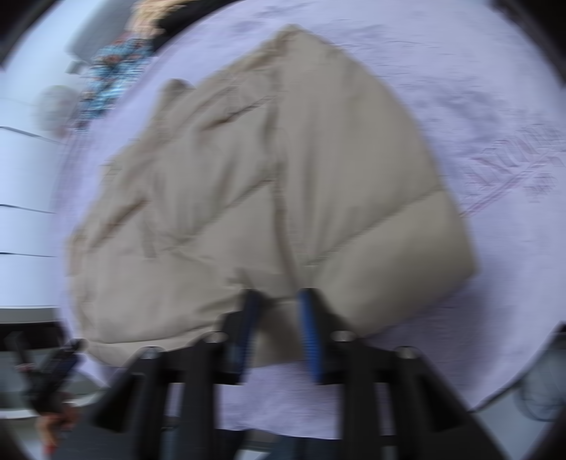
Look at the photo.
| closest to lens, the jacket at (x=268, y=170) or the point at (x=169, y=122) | The jacket at (x=268, y=170). |
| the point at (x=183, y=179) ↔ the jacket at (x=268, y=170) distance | 0.071 m. |
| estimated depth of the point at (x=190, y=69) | 0.291 m. |
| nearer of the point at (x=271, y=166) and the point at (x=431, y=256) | The point at (x=431, y=256). |
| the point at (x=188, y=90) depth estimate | 0.207 m. |
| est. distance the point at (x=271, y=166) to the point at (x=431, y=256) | 0.098 m. |
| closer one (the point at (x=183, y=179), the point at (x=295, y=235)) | The point at (x=295, y=235). |
